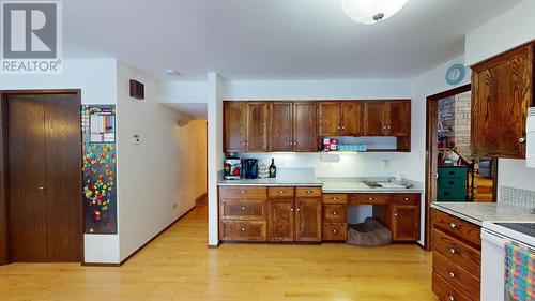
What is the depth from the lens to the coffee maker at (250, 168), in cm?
390.4
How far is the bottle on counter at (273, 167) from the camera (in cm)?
398.3
